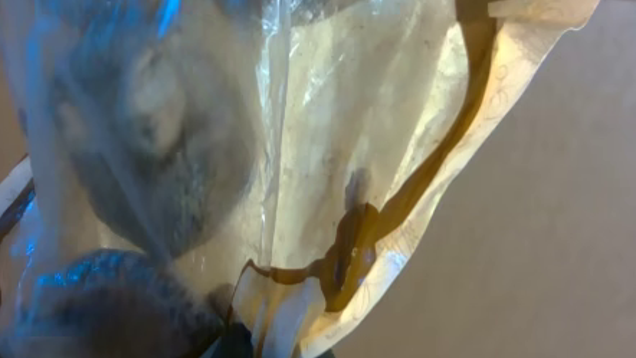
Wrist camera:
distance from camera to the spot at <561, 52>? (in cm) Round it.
It's 24 cm away.
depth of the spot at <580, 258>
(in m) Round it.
About 0.36 m.
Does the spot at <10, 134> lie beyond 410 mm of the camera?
No.
